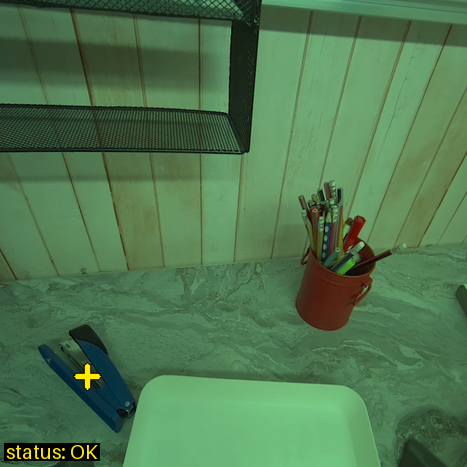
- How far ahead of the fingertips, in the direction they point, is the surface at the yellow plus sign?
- About 9.0 inches along the axis.
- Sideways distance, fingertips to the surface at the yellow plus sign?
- Around 7.7 inches to the left.
